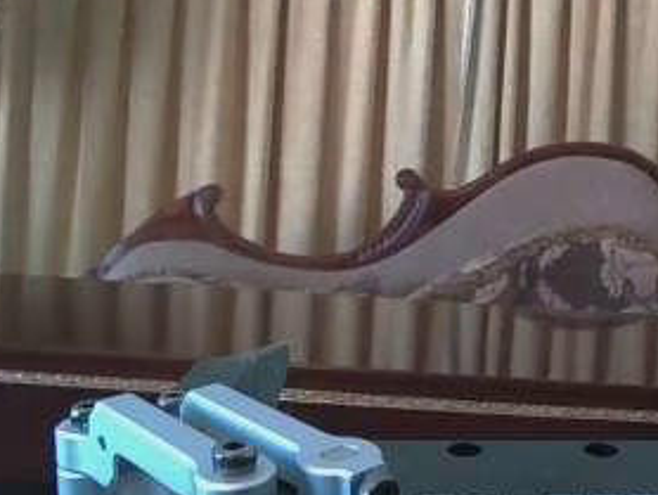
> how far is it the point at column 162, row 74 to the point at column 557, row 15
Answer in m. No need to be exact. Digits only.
1.4
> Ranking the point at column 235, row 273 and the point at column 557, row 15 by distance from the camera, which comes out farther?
point at column 557, row 15
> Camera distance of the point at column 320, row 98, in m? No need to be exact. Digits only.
3.2
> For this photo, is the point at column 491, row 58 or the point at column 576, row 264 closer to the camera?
point at column 576, row 264
